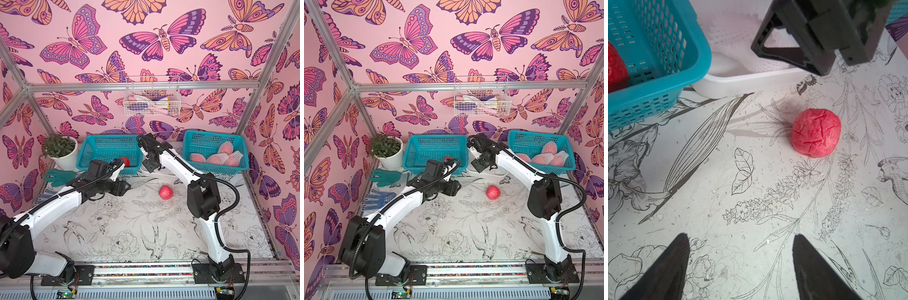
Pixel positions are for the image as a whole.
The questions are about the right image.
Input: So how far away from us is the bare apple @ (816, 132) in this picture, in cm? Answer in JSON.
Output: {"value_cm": 23.4}
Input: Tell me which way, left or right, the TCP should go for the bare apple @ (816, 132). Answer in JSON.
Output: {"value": "right"}
